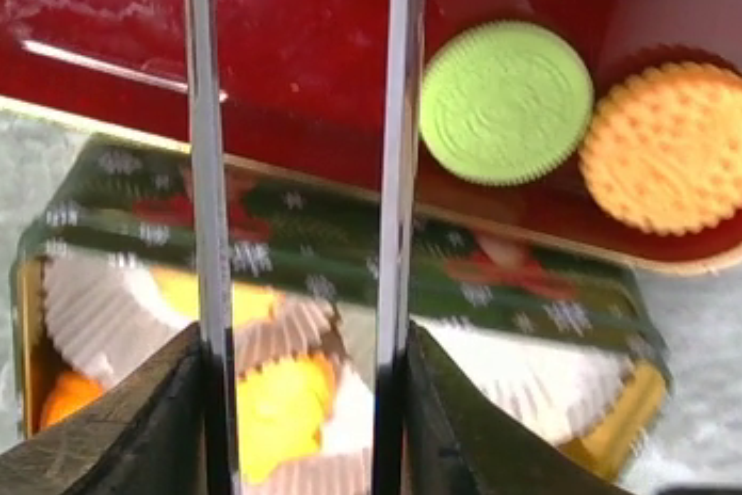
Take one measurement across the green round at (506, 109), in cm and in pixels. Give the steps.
Physical size ≈ 4.4 cm
Opposite edges: (506, 22), (506, 184)
Size in pixels = 184 - 22 = 162 px
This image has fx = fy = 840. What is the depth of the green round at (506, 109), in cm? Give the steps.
Distance from the camera = focal length × physical size / size in pixels = 840 × 4.4 / 162 = 22.8 cm
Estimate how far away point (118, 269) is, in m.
0.259
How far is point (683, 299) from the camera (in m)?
0.264
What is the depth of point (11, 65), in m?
0.224
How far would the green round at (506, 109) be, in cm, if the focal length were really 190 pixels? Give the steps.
Distance from the camera = focal length × physical size / size in pixels = 190 × 4.4 / 162 = 5.2 cm
